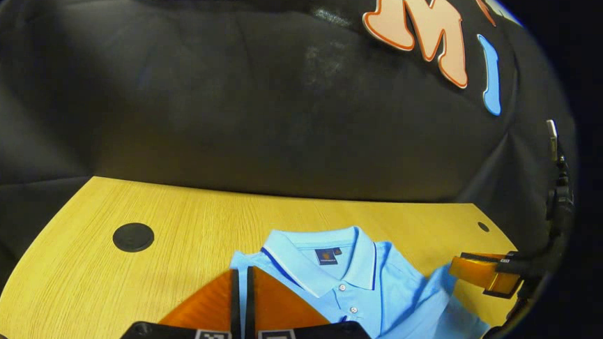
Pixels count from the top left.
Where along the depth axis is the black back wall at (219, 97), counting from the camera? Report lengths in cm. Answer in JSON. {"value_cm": 24.8}
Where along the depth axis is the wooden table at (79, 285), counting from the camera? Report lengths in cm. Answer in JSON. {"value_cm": 9.5}
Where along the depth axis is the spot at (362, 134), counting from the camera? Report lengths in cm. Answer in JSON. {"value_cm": 33.6}
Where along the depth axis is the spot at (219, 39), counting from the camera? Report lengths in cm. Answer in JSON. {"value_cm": 20.9}
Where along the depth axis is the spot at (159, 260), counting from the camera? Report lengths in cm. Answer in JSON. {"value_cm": 16.9}
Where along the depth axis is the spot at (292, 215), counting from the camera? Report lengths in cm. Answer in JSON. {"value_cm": 31.7}
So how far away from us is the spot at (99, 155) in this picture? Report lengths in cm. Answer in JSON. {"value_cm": 22.3}
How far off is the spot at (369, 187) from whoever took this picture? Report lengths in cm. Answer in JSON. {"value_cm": 40.0}
